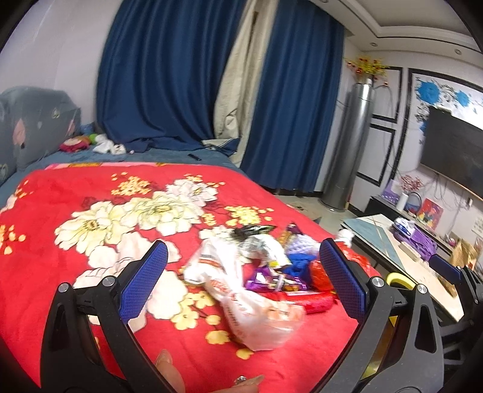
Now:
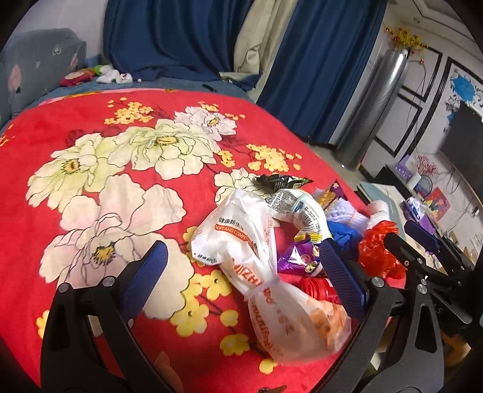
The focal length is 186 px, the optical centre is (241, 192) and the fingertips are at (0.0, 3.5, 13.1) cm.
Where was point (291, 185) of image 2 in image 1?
[258, 232]
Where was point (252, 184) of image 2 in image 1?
[230, 236]
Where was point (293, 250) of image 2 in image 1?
[258, 274]
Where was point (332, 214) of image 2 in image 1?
[294, 248]
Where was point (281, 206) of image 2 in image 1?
[250, 247]
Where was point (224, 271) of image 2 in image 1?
[208, 289]
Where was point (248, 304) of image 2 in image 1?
[224, 307]
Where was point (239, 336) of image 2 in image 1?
[221, 332]
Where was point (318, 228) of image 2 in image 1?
[275, 258]
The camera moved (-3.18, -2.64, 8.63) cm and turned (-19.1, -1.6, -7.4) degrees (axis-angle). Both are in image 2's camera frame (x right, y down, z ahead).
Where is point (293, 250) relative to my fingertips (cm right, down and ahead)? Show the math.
In image 1: (258, 274)
Lens distortion: too large to triangulate
Depth by eye ≈ 17.1 cm
Right of the camera ≈ 5.1 cm
Down from the camera ≈ 5.7 cm
From the fingertips = (right, down, depth) − fingertips = (5.1, 5.7, 17.1) − (0.0, 3.5, 13.1) = (5.1, 2.2, 4.0) cm
If I closed now, would that point be between the fingertips? no
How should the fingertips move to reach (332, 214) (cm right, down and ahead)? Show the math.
In image 1: (294, 248)
Lens distortion: too large to triangulate
Depth by eye ≈ 23.8 cm
Right of the camera ≈ 12.8 cm
Down from the camera ≈ 3.1 cm
From the fingertips = (right, down, depth) − fingertips = (12.8, 3.1, 23.8) − (0.0, 3.5, 13.1) = (12.8, -0.4, 10.7) cm
If I closed now, would that point be between the fingertips? no
